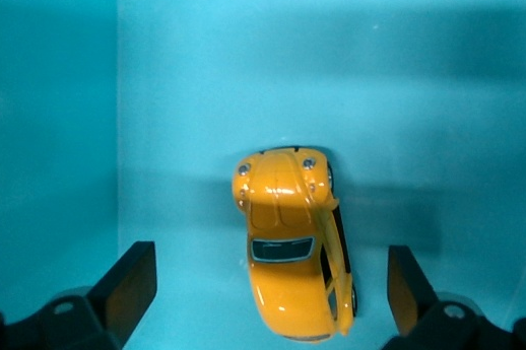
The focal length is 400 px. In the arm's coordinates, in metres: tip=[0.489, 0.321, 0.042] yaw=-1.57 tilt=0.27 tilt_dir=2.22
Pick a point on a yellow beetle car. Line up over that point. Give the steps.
Yellow beetle car: pixel (298, 256)
Going straight down, the gripper lands at: (274, 263)
Error right in the image ≈ 0.010 m
Error up in the image ≈ 0.003 m
Image right, in the arm's axes = (cos(yaw), sin(yaw)) = (cos(-1.57), sin(-1.57)) = (0.001, -1.000)
Image up, in the arm's axes = (-sin(yaw), cos(yaw)) = (1.000, 0.001)
Move = error right * image right + error up * image up = 0.010 * (0.001, -1.000) + 0.003 * (1.000, 0.001) = (0.003, -0.010) m
Target = tip + move = (0.489, 0.321) + (0.003, -0.010) = (0.492, 0.311) m
Distance to move = sqrt(0.003^2 + (-0.010)^2) = 0.010 m
Lined up already (within 0.02 m)? 0.010 < 0.02, so yes
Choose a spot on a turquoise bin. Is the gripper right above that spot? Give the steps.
Turquoise bin: pixel (414, 23)
Going straight down, the gripper lands at: (274, 263)
Error right in the image ≈ 0.055 m
Error up in the image ≈ 0.097 m
Image right, in the arm's axes = (cos(yaw), sin(yaw)) = (cos(-1.57), sin(-1.57)) = (0.001, -1.000)
Image up, in the arm's axes = (-sin(yaw), cos(yaw)) = (1.000, 0.001)
Move = error right * image right + error up * image up = 0.055 * (0.001, -1.000) + 0.097 * (1.000, 0.001) = (0.097, -0.055) m
Target = tip + move = (0.489, 0.321) + (0.097, -0.055) = (0.586, 0.266) m
Distance to move = sqrt(0.097^2 + (-0.055)^2) = 0.112 m
Lined up (within 0.02 m)? 0.112 >= 0.02, so no
